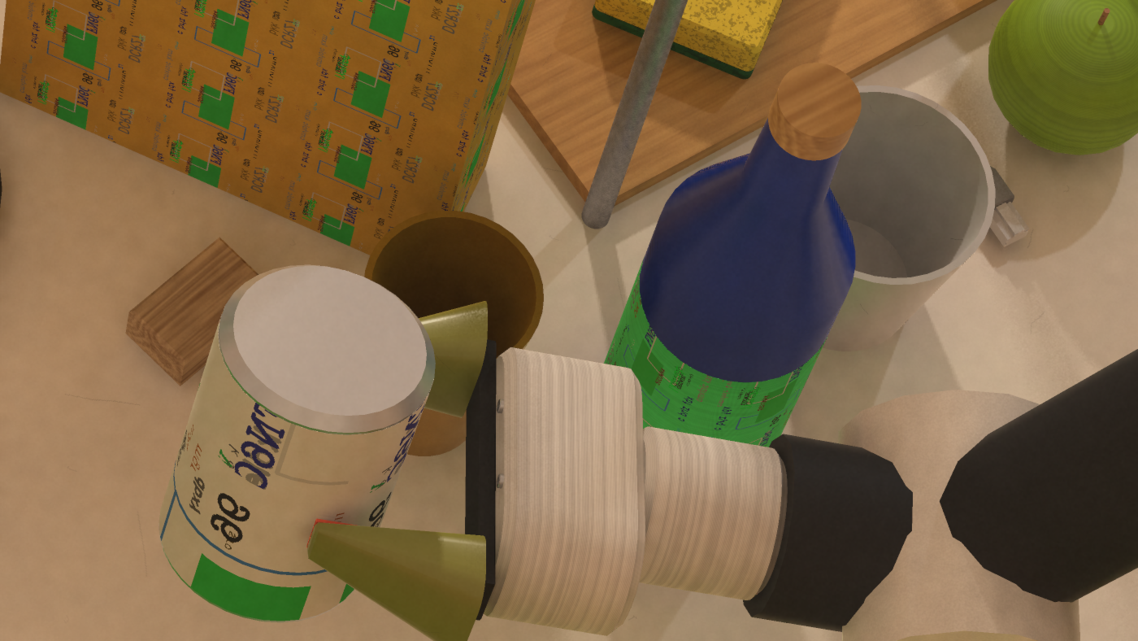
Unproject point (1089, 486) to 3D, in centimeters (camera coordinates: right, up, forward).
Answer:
(17.4, -5.5, 151.5)

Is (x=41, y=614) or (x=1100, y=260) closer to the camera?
(x=41, y=614)

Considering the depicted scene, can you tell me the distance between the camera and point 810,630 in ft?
6.024

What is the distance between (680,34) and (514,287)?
7.14 inches

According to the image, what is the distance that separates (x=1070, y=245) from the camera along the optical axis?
6.349 ft

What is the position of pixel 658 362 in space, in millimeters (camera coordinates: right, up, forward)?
(34, -16, 1725)

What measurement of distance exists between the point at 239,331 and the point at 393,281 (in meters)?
0.303

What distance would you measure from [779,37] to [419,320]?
1.335 feet

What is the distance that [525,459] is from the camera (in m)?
1.541

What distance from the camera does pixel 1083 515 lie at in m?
1.520

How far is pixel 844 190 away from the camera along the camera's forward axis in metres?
1.903

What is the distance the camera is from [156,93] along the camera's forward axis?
183.5 cm

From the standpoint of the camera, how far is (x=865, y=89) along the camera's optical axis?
1.849 m

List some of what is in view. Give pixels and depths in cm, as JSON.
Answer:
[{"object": "block", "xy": [188, 311], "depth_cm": 183.0}]

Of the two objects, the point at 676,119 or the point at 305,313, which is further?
the point at 676,119

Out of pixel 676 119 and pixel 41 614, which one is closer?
pixel 41 614

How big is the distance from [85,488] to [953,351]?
36.9 cm

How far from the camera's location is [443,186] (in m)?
1.808
